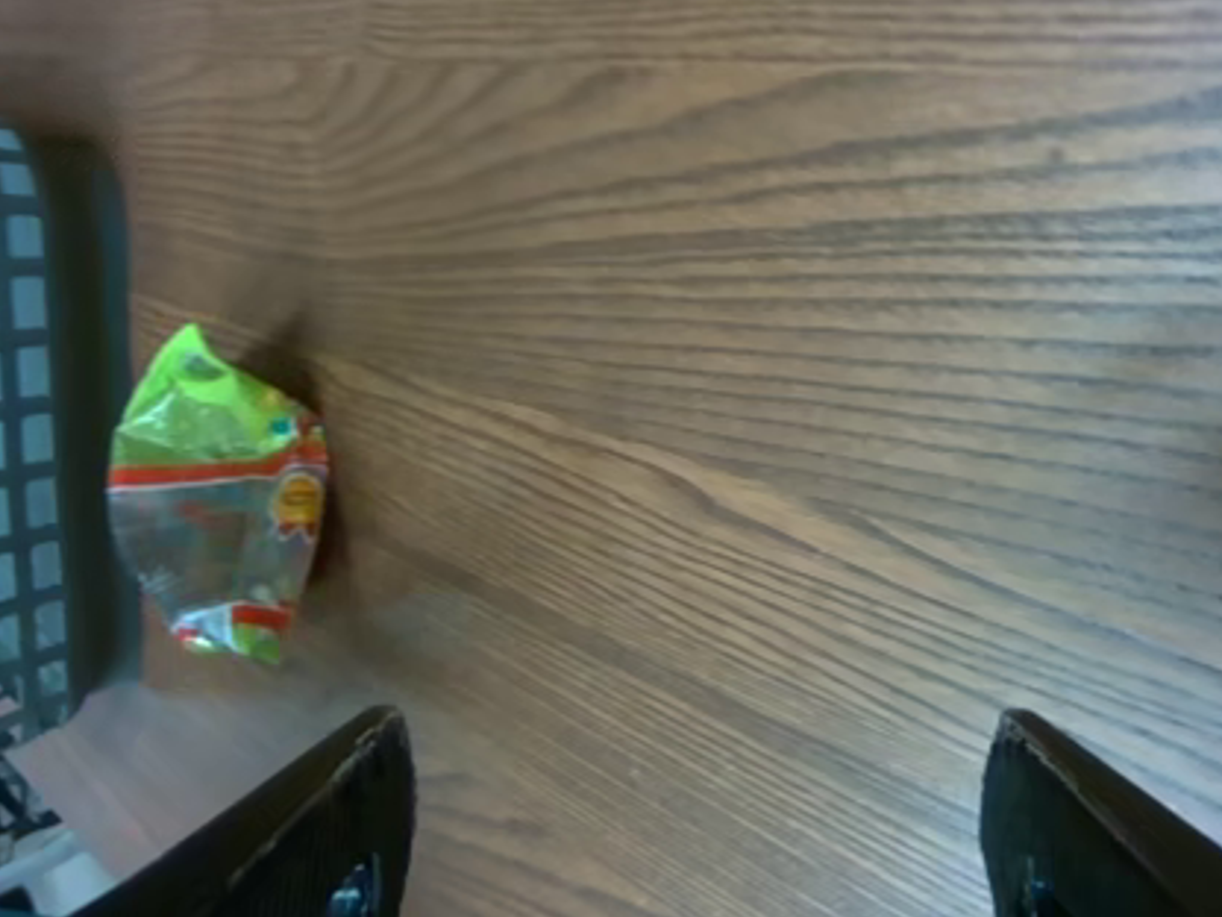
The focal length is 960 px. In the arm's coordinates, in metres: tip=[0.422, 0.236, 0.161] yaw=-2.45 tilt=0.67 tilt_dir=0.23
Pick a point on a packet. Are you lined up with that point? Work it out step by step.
Packet: pixel (215, 457)
Where the gripper would land if lowered vertically: (1097, 475)
Gap right in the image ≈ -0.351 m
Gap up in the image ≈ -0.032 m
Image right, in the arm's axes = (cos(yaw), sin(yaw)) = (cos(-2.45), sin(-2.45)) = (-0.770, -0.638)
Image up, in the arm's axes = (-sin(yaw), cos(yaw)) = (0.638, -0.770)
Move = gap right × image right + gap up × image up = -0.351 × (-0.770, -0.638) + (-0.032) × (0.638, -0.770) = (0.250, 0.249) m
Target = tip + move = (0.422, 0.236) + (0.250, 0.249) = (0.672, 0.485) m
Distance to move = √(0.250² + 0.249²) = 0.353 m
Lined up (within 0.02 m)? 0.353 ≥ 0.02, so no
